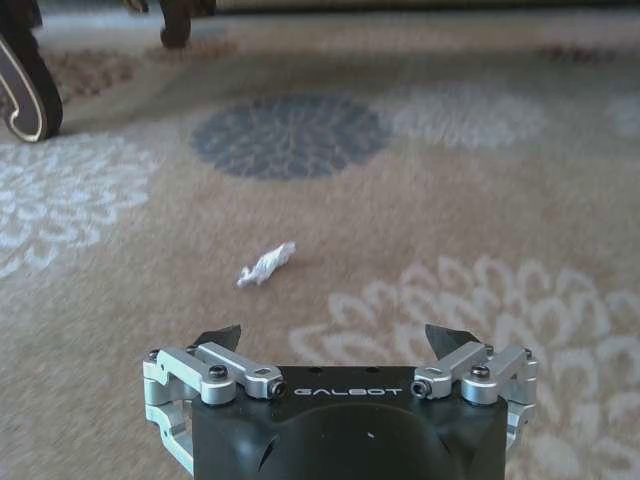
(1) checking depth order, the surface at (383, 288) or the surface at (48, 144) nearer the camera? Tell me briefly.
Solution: The surface at (383, 288), by the look of it.
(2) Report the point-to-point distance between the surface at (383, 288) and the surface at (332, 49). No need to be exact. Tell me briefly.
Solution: Just about 99 cm.
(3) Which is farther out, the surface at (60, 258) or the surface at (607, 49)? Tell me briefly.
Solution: The surface at (607, 49) sits farther back.
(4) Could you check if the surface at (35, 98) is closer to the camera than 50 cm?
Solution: No.
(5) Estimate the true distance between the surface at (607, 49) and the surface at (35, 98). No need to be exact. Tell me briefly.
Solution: It's about 137 cm.
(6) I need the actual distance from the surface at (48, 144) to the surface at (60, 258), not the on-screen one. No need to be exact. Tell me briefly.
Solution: Roughly 38 cm in a straight line.
